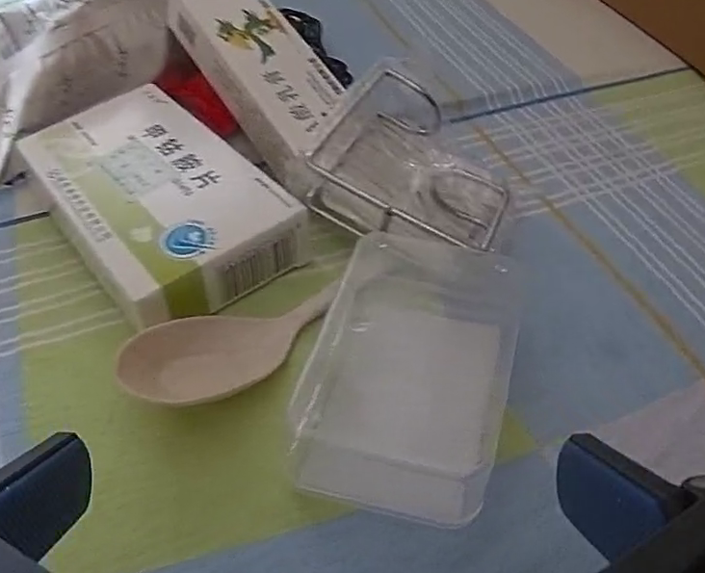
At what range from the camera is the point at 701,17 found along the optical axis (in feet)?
1.17

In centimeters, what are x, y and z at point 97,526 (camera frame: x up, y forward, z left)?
(-7.0, 19.0, 7.3)

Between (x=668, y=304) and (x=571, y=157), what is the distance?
0.314 feet

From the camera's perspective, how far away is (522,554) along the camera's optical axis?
7.25 inches

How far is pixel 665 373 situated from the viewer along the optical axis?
0.23m

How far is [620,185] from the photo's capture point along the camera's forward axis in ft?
0.99

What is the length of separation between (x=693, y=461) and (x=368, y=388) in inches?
4.18

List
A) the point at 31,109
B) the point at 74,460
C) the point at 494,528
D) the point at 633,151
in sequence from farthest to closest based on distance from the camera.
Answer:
1. the point at 633,151
2. the point at 31,109
3. the point at 494,528
4. the point at 74,460

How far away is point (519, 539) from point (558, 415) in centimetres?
4.6

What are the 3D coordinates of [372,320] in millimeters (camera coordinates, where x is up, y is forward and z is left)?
(-11, 244, -7)

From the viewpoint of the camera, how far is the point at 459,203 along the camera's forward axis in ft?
0.81

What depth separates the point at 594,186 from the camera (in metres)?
0.30

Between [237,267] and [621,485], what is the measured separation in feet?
0.54

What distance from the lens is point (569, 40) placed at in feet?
1.30

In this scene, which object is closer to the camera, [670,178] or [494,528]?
[494,528]

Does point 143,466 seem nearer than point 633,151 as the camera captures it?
Yes

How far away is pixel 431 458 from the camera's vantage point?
0.20 m

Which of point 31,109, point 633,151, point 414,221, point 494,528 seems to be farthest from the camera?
point 633,151

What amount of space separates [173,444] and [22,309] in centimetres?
9.0

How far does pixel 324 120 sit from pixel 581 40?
0.20 m

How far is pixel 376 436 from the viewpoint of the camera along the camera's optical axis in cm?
20.8

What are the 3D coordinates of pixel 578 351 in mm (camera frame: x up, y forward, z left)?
(-23, 236, -77)
